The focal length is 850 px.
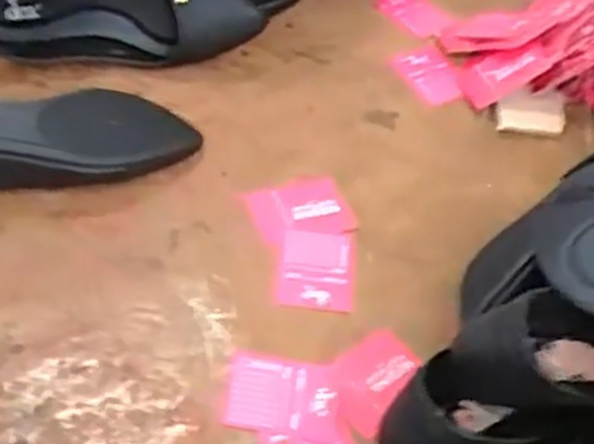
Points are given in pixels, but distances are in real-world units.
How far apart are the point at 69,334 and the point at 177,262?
0.097 metres

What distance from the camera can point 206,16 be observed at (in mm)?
766

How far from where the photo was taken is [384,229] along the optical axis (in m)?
0.666

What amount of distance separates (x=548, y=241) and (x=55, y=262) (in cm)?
34.2

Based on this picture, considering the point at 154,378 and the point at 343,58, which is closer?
the point at 154,378

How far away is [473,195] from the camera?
2.261 feet

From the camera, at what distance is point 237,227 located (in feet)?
2.163

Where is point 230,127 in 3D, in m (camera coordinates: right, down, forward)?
(-0.058, -0.082, 0.736)

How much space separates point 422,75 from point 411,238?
215 mm

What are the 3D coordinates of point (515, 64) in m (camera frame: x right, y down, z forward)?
(0.198, -0.143, 0.779)

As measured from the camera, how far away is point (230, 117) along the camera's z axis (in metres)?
0.743

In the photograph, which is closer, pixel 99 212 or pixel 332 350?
pixel 332 350

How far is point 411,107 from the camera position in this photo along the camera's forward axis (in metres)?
0.778

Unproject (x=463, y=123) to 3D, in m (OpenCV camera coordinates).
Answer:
(0.149, -0.088, 0.769)

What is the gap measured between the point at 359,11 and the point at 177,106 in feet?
0.792

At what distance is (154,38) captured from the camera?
77.5cm

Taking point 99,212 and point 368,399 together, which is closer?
point 368,399

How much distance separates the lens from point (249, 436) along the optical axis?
53.8 centimetres

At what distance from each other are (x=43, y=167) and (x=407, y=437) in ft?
1.093

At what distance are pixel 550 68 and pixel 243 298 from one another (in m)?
0.367

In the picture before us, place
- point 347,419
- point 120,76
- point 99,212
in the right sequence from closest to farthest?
point 347,419 → point 99,212 → point 120,76

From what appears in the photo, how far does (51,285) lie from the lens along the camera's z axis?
0.597 m

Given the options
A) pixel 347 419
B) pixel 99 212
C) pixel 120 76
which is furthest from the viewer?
pixel 120 76
